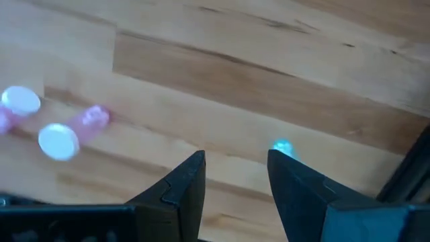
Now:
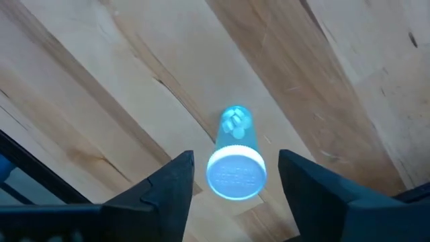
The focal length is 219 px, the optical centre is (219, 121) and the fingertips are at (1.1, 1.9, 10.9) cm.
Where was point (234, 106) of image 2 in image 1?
[276, 142]
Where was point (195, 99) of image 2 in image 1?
[252, 152]
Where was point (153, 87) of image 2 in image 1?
[228, 160]
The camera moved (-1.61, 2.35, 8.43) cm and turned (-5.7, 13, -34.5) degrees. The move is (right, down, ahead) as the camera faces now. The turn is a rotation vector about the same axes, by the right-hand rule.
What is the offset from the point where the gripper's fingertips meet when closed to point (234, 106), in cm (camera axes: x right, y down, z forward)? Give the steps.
Match in image 1: (276, 142)
Lens distortion: small
Corrected for the turn = (276, 142) rotated by (5.7, -13, 34.5) degrees = (213, 134)
Parallax in y = 134 − 106 = 28 px
Pixels from centre = 134 − 121 = 13 px
Depth = (focal length × move down − pixels from centre × move ahead) / parallax = (219 × 2.35 − 13 × 8.43) / 28 = (514.65 − 109.59) / 28 = 405.06 / 28 = 14.5 cm
Right of the camera = (x − centre x) × depth / focal length = (234 − 219) × 14.5 / 219 = 1.0 cm
Down from the camera = (y − centre y) × depth / focal length = (106 − 121) × 14.5 / 219 = -1.0 cm
From the fingertips = (right, down, depth) − fingertips = (1.0, -1.0, 14.5) − (1.1, 1.9, 10.9) = (-0.1, -2.9, 3.6) cm
Would closing now pinch that exact spot? no
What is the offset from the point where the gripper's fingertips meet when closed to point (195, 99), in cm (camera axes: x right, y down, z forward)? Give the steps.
Match in image 1: (252, 152)
Lens distortion: small
Corrected for the turn = (252, 152) rotated by (5.7, -13, 34.5) degrees = (188, 130)
Parallax in y = 130 − 99 = 31 px
Pixels from centre = 130 − 121 = 9 px
Depth = (focal length × move down − pixels from centre × move ahead) / parallax = (219 × 2.35 − 9 × 8.43) / 31 = (514.65 − 75.87) / 31 = 438.78 / 31 = 14.2 cm
Right of the camera = (x − centre x) × depth / focal length = (195 − 219) × 14.2 / 219 = -1.6 cm
Down from the camera = (y − centre y) × depth / focal length = (99 − 121) × 14.2 / 219 = -1.4 cm
From the fingertips = (right, down, depth) − fingertips = (-1.6, -1.4, 14.2) − (1.1, 1.9, 10.9) = (-2.7, -3.3, 3.3) cm
Would closing now pinch that exact spot? no
